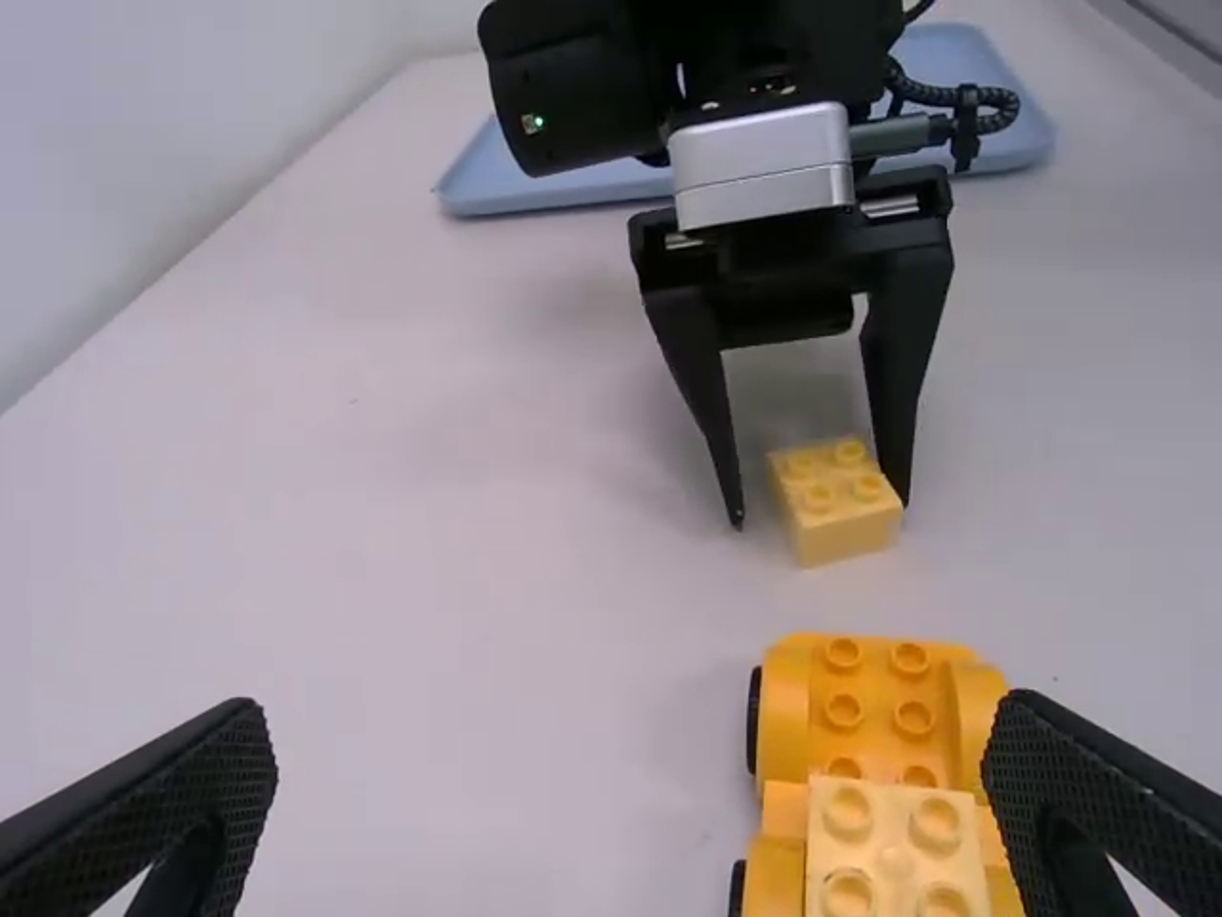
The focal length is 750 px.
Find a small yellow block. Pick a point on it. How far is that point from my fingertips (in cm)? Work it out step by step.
Where the fingertips would meet: at (631, 736), depth ≈ 9.5 cm
Small yellow block: at (842, 507), depth ≈ 23.0 cm
Ahead = object depth - fingertip depth = 23.0 - 9.5 = 13.5 cm
Right of the fingertips ≈ 6.6 cm
Down from the fingertips ≈ -2.2 cm
Straight-line distance = √(ahead² + right² + down²) = √(13.5² + 6.6² + (-2.2)²) = 15.2 cm
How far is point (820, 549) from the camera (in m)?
0.23
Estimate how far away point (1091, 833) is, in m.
0.07
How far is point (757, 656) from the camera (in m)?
0.22
